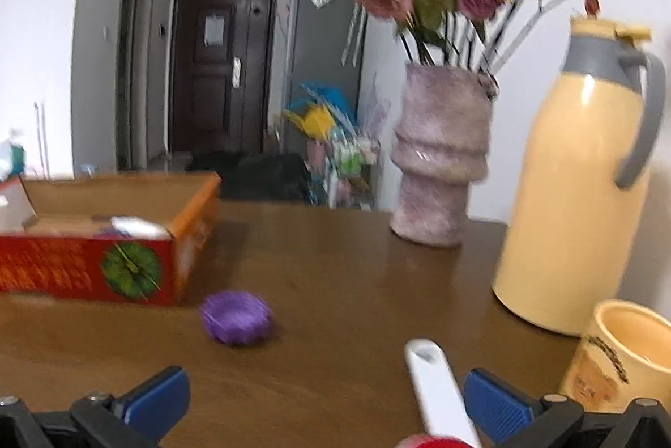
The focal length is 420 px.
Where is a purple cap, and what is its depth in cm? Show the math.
Pixel: (238, 308)
Opposite edges: (201, 318), (272, 318)
Apparent size = 272 - 201 = 71 px
True size ≈ 5.5 cm
Distance from the camera = focal length × true size / apparent size = 420 × 5.5 / 71 = 32.5 cm
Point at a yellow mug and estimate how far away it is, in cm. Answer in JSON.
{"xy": [635, 372], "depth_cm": 20.6}
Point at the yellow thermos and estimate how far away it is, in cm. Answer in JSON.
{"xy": [576, 196], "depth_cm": 32.2}
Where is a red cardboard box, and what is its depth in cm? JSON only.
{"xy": [43, 267], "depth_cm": 32.4}
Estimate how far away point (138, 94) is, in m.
3.428
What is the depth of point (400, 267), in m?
0.479
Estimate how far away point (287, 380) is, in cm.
28.7
